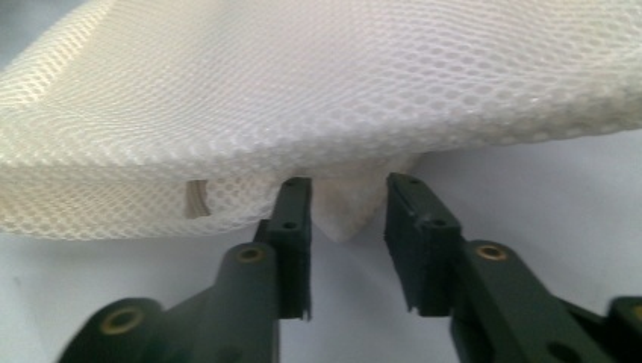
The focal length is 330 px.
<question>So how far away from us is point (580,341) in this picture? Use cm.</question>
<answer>4.9 cm, roughly.</answer>
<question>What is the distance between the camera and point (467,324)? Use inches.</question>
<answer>2.7 in.</answer>
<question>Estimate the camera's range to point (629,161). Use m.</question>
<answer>About 0.144 m.</answer>
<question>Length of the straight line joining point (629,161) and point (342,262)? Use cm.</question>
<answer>Close to 13.4 cm.</answer>
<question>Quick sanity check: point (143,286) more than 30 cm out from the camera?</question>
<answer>Nope.</answer>
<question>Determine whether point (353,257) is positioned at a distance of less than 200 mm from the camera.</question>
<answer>Yep.</answer>
